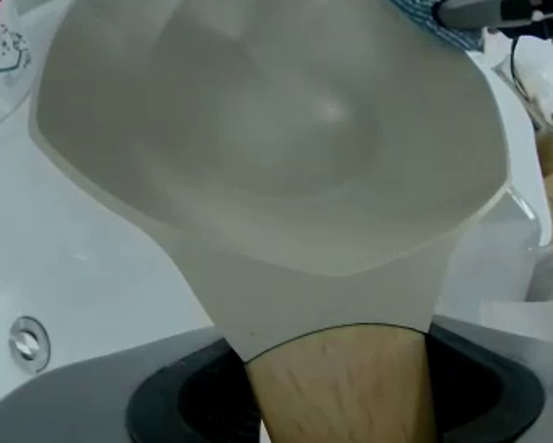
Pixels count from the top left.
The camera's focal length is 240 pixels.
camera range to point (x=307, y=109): 22 cm
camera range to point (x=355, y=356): 8 cm
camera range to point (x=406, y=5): 13 cm
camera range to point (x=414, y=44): 17 cm
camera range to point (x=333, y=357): 8 cm
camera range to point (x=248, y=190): 17 cm
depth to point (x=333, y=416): 7 cm
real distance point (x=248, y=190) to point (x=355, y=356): 13 cm
